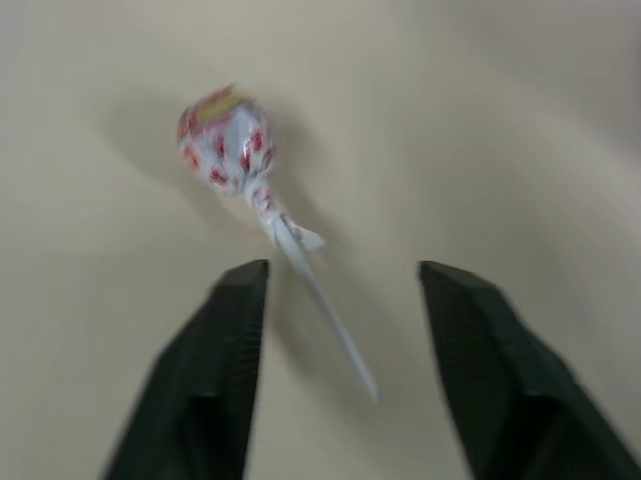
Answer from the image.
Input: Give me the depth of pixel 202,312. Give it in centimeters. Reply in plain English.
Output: Pixel 202,312 has a depth from the camera of 7.4 cm.
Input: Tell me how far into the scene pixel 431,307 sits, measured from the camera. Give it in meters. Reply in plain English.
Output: The estimated depth of pixel 431,307 from the camera is 0.102 m.
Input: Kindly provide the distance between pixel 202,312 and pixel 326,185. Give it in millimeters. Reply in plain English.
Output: The segment joining pixel 202,312 and pixel 326,185 has a length of 60 mm.
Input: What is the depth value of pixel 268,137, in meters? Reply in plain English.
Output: Along the camera's viewing axis, pixel 268,137 is 0.109 m out.
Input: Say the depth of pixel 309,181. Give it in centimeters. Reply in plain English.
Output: The distance from the camera to pixel 309,181 is 11.9 cm.
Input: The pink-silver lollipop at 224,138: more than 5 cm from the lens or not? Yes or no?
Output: yes
